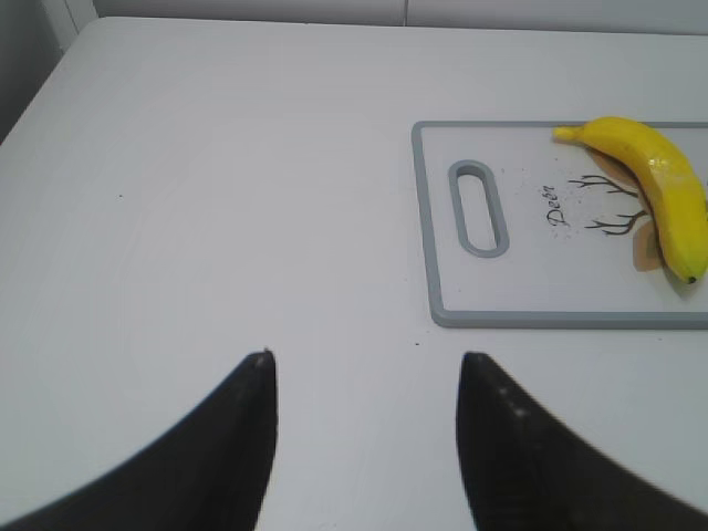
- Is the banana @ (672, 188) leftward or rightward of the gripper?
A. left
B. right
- B
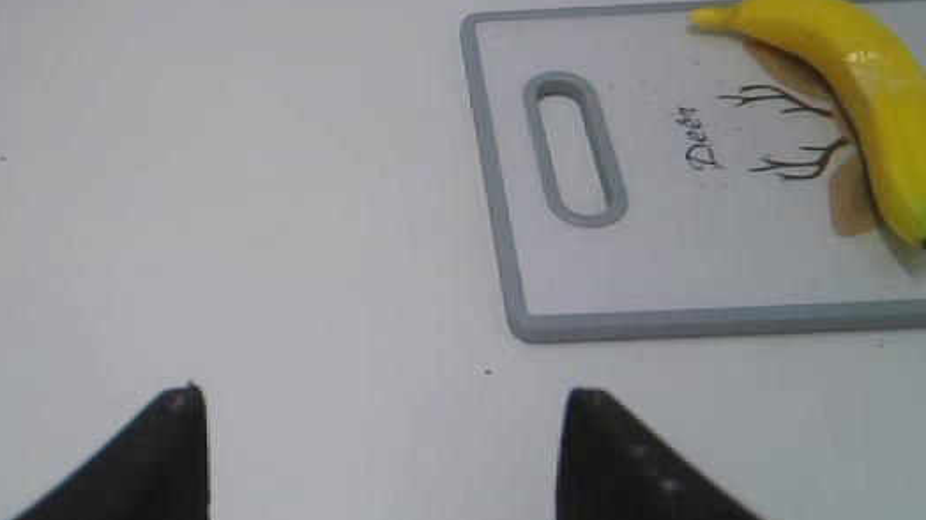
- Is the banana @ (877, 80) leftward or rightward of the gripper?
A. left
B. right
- B
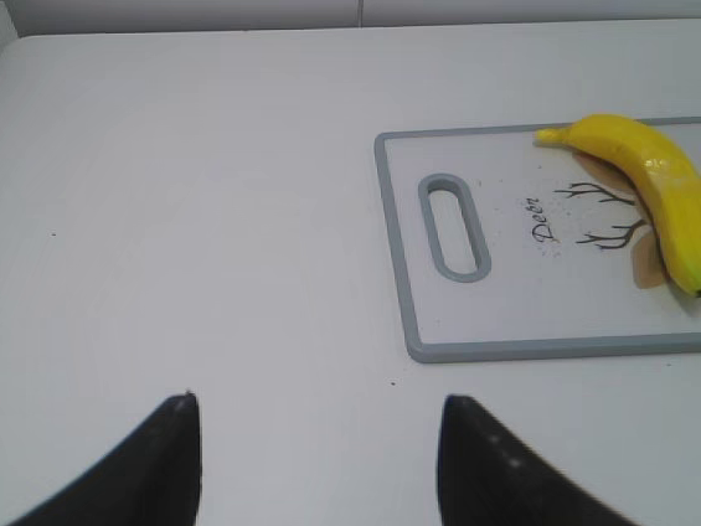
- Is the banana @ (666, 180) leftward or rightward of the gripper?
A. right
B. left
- A
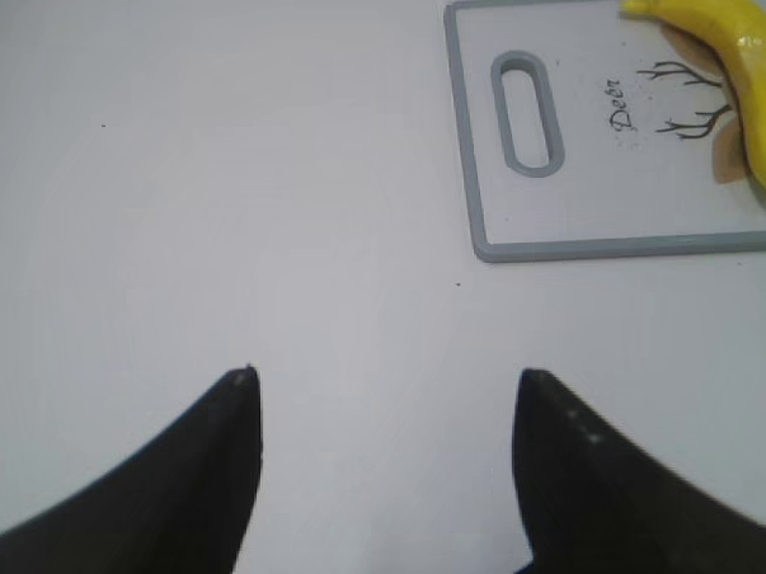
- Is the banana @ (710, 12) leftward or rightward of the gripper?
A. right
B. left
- A
